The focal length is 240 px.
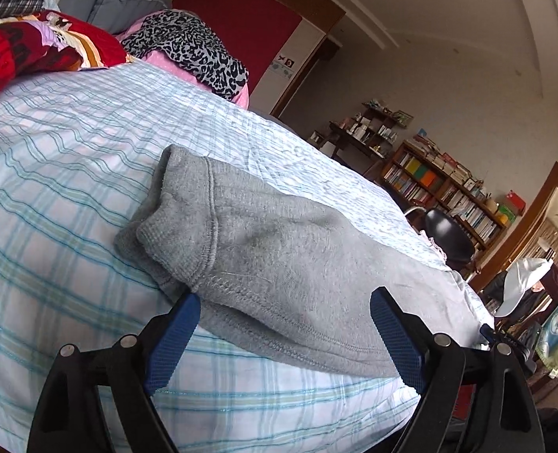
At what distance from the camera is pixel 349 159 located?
3592 mm

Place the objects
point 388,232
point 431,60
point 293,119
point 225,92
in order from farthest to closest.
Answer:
point 293,119
point 431,60
point 225,92
point 388,232

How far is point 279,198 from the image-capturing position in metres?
0.241

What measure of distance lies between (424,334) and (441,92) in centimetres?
367.8

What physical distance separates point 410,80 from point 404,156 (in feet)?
4.929

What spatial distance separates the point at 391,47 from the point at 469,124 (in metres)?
2.513

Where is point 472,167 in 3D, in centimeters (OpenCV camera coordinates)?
(208.3, -63.5, 194.7)

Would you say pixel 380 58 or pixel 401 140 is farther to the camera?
pixel 380 58

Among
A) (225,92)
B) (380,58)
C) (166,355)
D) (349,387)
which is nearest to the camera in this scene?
(166,355)

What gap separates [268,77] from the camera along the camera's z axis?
3448mm

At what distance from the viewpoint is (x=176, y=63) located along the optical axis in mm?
818

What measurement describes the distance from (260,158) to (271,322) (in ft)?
1.439

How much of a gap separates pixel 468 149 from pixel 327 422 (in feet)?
9.770

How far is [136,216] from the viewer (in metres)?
0.149

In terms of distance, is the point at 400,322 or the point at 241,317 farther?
the point at 241,317

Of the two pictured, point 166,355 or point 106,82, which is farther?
point 106,82

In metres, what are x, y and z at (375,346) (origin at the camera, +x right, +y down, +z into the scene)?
(0.084, 0.106, 0.181)

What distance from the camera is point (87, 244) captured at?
107 millimetres

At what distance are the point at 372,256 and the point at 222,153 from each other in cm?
29.0

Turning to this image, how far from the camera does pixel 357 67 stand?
12.749ft

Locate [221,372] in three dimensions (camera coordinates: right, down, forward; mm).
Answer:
(-33, 82, 115)

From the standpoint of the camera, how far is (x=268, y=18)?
100.14 inches

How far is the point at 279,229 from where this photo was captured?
190 millimetres
